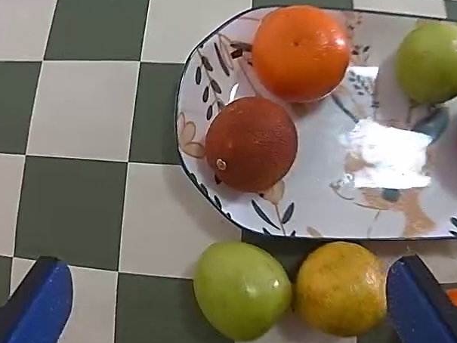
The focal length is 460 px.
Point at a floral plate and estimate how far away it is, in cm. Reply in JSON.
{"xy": [379, 167], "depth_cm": 29.6}
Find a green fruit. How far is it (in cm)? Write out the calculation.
Position in the image: (241, 286)
Edge pixels: (203, 251), (274, 323)
Span in pixels = sqrt((274 - 203)^2 + (323 - 251)^2) = 101 px
Physical span: about 5.7 cm
Distance = focal length * physical span / span in pixels = 460 * 5.7 / 101 = 26.0 cm
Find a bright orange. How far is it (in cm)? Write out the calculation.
Position in the image: (299, 47)
Edge pixels: (251, 54), (349, 54)
Span in pixels = 349 - 251 = 98 px
Physical span: about 6.0 cm
Distance = focal length * physical span / span in pixels = 460 * 6.0 / 98 = 28.2 cm
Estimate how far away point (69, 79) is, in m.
0.33
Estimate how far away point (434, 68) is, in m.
0.26
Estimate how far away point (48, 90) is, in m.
0.33
